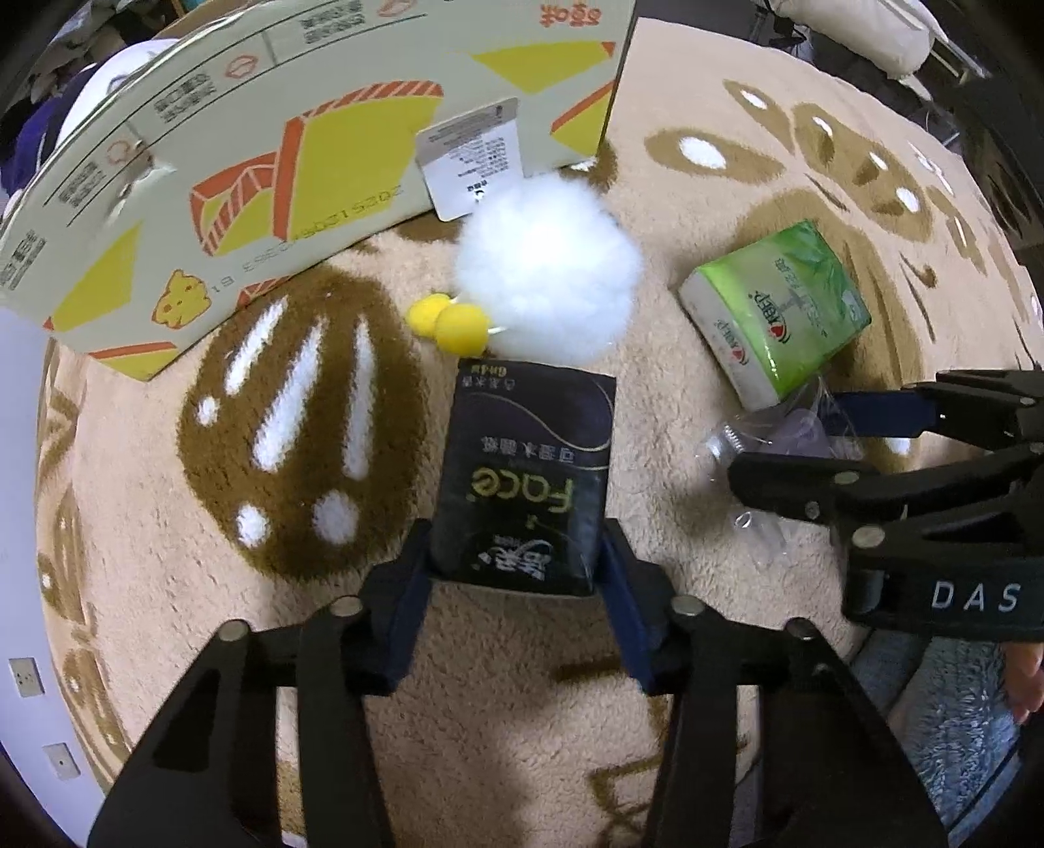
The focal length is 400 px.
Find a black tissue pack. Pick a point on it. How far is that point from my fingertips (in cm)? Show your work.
Where the fingertips would meet: at (515, 530), depth ≈ 13.1 cm
Black tissue pack: at (525, 483), depth ≈ 9.9 cm
Forward = object depth - fingertip depth = 9.9 - 13.1 = -3.2 cm
Right of the fingertips ≈ 0.2 cm
Down from the fingertips ≈ -2.1 cm
Straight-line distance = √(forward² + right² + down²) = √((-3.2)² + 0.2² + (-2.1)²) = 3.8 cm
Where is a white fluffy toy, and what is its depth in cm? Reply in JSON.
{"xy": [545, 271], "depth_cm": 9.9}
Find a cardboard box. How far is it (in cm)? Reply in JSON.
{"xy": [260, 175], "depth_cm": 8.5}
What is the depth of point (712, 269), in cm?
11.4
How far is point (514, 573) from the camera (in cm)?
9.4
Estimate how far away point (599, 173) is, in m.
0.154
